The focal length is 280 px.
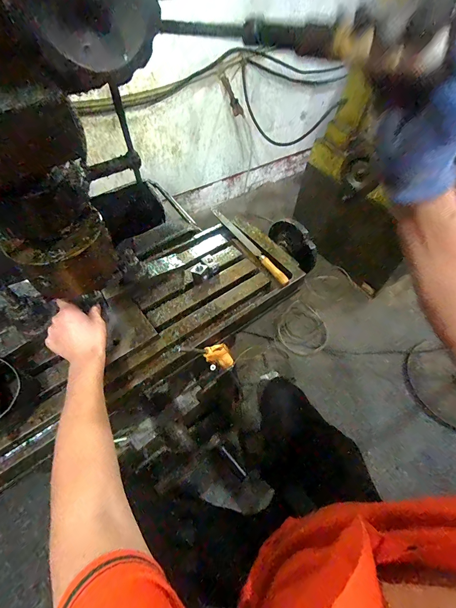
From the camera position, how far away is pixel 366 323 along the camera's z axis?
1.575 meters

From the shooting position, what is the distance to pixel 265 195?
6.853ft

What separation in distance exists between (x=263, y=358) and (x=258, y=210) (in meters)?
1.271

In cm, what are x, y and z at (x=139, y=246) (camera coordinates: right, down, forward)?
(-18.7, -12.3, 60.3)

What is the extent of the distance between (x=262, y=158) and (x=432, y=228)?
2.055 metres

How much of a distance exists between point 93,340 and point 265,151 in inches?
79.85

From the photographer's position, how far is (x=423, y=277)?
29.0 cm

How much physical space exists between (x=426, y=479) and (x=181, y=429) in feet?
4.006

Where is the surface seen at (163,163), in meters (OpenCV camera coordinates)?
(-0.369, -0.802, 1.622)

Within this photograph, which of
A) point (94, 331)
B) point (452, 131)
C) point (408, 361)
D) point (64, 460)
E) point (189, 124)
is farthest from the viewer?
point (189, 124)

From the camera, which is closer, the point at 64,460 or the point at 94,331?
the point at 64,460

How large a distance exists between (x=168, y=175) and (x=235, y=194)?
659mm

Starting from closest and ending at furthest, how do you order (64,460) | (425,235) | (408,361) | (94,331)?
1. (425,235)
2. (64,460)
3. (94,331)
4. (408,361)

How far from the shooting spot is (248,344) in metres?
1.449

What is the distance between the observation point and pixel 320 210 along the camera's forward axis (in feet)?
5.518

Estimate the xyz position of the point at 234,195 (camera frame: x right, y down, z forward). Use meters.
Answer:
(0.049, -0.833, 2.188)

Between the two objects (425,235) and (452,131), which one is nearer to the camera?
(452,131)

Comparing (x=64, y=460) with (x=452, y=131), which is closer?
(x=452, y=131)

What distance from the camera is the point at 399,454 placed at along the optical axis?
4.160ft

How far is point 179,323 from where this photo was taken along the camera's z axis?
526mm

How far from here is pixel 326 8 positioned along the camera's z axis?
1527 mm

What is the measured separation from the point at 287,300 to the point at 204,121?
112.1 centimetres

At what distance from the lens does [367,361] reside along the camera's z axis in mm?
1429
